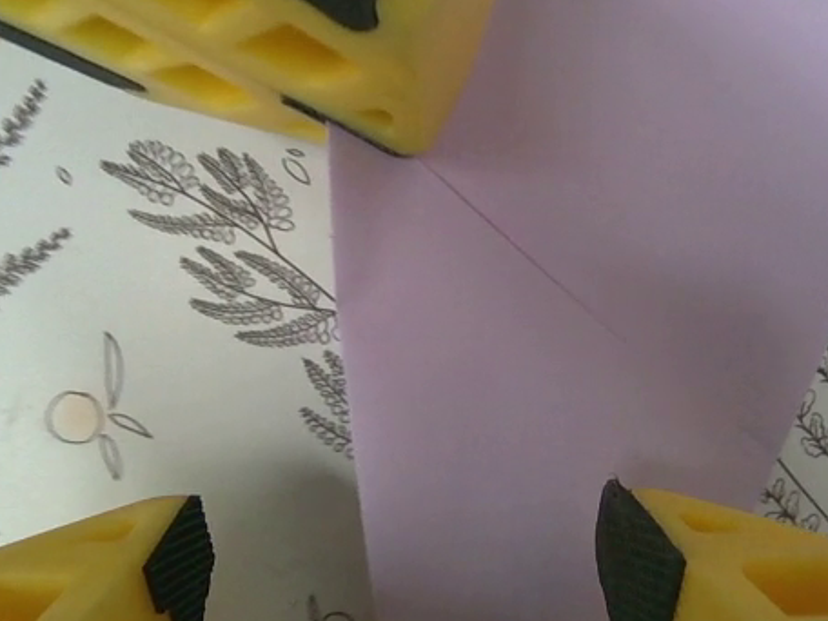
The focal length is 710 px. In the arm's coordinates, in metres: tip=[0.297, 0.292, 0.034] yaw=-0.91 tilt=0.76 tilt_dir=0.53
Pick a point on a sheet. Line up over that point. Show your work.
Sheet: pixel (630, 184)
Spot straight below the gripper: (392, 519)
Gap right in the picture: about 0.046 m
Gap up in the picture: about 0.058 m
Picture right, in the arm's axes = (cos(yaw), sin(yaw)) = (cos(-0.91), sin(-0.91)) = (0.614, -0.790)
Picture up, in the arm's axes = (-sin(yaw), cos(yaw)) = (0.790, 0.614)
Move = gap right * picture right + gap up * picture up = 0.046 * (0.614, -0.790) + 0.058 * (0.790, 0.614) = (0.074, -0.001) m
Target = tip + move = (0.297, 0.292) + (0.074, -0.001) = (0.371, 0.291) m
Length of the move = sqrt(0.074^2 + (-0.001)^2) = 0.074 m
Lined up to begin with (within 0.02 m)? 0.074 >= 0.02, so no
